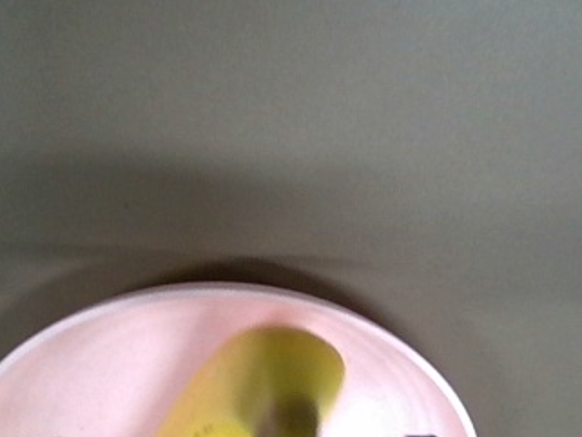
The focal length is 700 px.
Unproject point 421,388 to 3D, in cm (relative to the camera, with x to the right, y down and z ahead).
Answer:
(4.7, 6.2, 25.5)

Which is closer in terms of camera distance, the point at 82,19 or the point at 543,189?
the point at 82,19

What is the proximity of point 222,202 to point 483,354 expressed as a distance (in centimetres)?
11.6

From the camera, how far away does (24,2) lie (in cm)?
20.3

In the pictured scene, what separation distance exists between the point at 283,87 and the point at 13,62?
0.082 meters

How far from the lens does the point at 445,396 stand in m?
0.254

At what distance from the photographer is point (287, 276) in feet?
0.814

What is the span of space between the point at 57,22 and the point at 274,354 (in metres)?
0.125

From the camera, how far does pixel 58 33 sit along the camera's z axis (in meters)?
0.207

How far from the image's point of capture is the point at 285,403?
0.221m

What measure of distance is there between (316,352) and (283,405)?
0.026 meters

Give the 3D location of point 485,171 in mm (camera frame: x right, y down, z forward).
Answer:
(64, -16, 232)

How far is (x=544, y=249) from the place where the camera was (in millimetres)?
246

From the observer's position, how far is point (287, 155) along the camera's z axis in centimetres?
22.7

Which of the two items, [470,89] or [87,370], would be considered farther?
[87,370]

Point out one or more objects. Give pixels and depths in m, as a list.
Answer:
- pink plate (60, 392): 0.254 m

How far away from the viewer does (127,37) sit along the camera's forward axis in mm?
208

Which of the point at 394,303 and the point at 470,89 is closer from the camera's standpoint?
the point at 470,89
